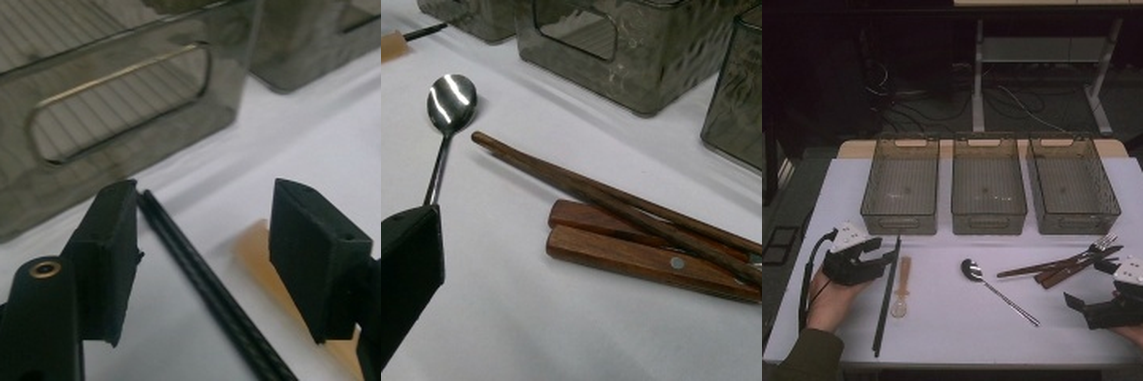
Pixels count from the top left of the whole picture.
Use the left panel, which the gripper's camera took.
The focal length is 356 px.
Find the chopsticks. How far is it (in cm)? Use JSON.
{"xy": [198, 272], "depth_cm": 15.3}
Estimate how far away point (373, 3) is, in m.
0.233
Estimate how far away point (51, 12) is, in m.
0.287
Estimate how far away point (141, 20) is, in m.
0.254
